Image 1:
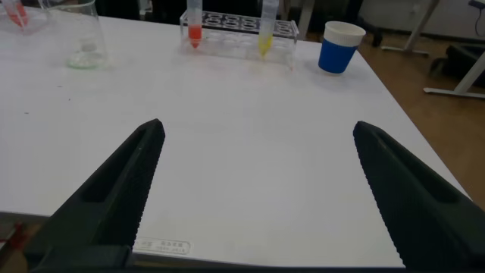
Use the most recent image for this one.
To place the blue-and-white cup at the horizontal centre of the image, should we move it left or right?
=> Left.
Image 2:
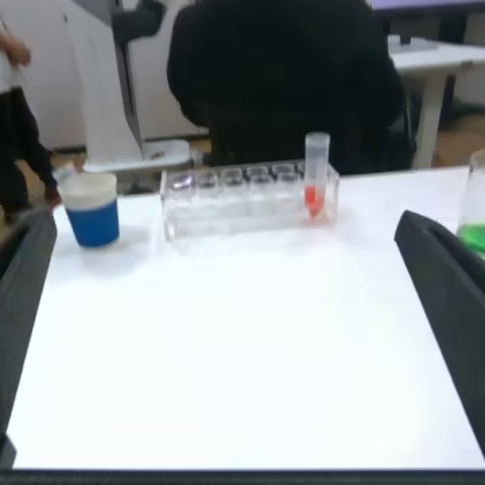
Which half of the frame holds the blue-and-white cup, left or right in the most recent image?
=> Left.
